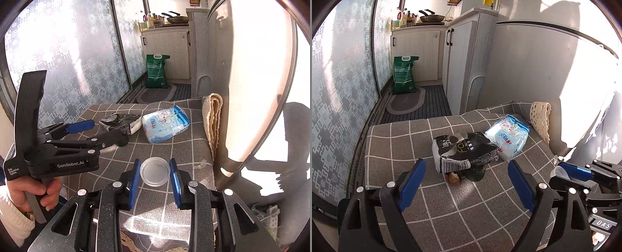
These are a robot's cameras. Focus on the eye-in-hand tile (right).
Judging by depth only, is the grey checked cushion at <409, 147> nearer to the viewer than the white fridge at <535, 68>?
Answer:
Yes
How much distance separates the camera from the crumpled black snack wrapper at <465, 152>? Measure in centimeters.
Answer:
13.5 centimeters
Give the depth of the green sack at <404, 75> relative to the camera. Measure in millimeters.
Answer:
1029 millimeters
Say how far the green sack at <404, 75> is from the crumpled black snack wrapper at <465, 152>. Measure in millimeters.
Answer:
1244 millimeters
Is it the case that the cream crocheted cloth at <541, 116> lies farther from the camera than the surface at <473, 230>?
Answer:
Yes
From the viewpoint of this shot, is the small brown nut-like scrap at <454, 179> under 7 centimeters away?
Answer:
No
